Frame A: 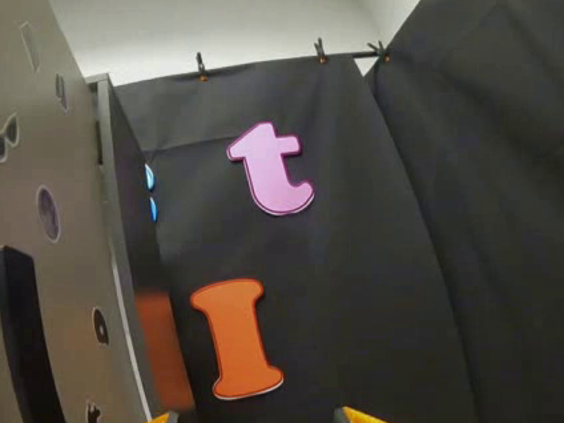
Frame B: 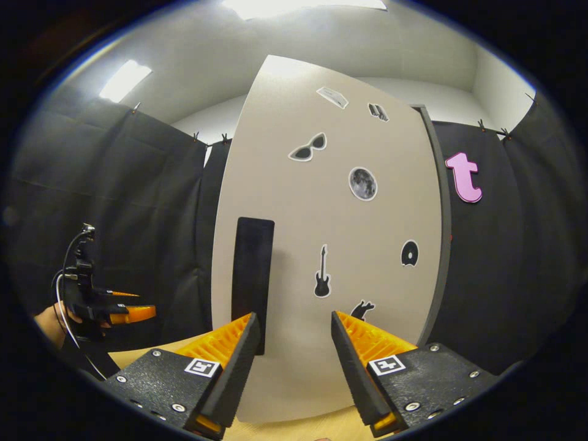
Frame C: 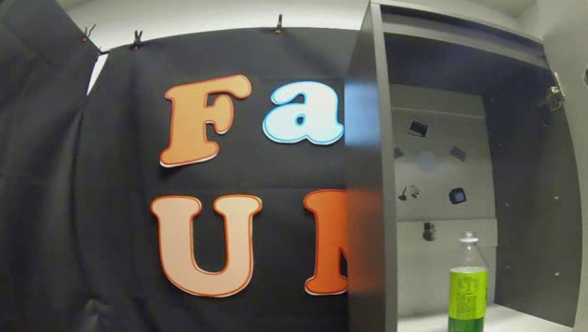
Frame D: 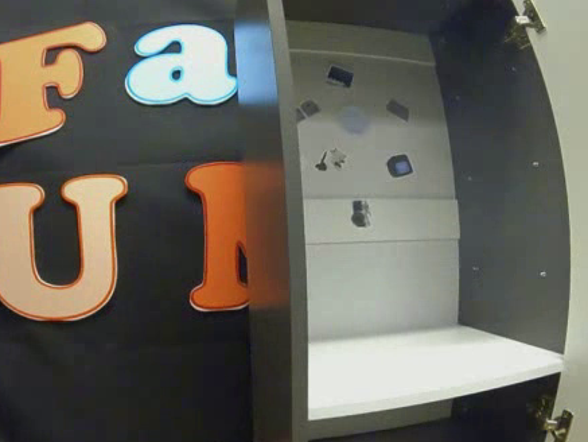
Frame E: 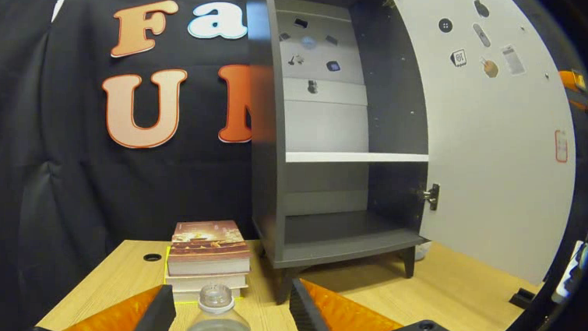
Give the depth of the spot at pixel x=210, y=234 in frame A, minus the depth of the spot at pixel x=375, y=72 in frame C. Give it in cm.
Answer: 65.5 centimetres
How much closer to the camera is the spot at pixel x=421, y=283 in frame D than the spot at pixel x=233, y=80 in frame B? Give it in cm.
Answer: 103.6 centimetres
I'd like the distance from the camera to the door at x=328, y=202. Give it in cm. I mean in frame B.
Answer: 21.8 centimetres
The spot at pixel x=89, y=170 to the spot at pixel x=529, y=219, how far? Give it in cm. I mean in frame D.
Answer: 74.4 centimetres
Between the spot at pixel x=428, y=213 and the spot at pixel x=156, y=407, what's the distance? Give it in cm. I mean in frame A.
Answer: 84.8 centimetres
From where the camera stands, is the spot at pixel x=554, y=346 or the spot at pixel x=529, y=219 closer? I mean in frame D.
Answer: The spot at pixel x=554, y=346
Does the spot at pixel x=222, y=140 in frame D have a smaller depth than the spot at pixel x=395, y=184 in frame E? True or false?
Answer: False
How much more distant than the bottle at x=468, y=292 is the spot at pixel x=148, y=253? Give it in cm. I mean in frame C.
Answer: 40.3 centimetres
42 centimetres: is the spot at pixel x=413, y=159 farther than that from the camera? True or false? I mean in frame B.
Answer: False
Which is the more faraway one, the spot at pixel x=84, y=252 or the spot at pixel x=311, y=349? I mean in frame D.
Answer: The spot at pixel x=84, y=252
